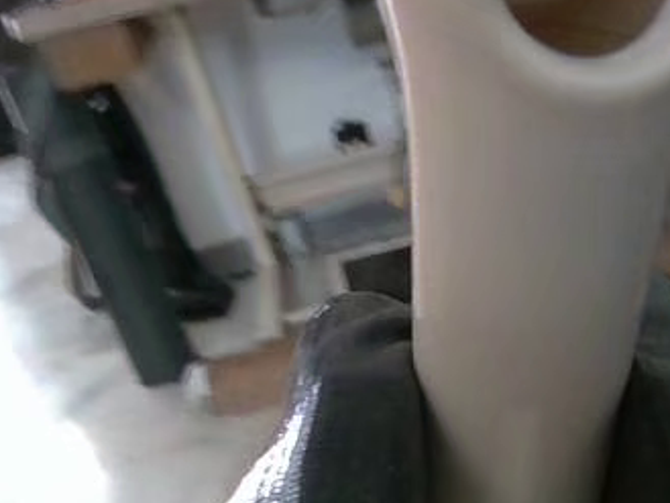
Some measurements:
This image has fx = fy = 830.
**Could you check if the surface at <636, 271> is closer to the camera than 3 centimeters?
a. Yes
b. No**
b. No

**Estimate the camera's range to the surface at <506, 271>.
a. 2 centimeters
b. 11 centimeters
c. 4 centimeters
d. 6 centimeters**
d. 6 centimeters

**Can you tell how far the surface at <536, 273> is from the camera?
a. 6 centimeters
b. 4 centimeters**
a. 6 centimeters

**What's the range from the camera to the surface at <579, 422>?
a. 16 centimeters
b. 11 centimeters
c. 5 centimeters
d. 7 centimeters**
d. 7 centimeters

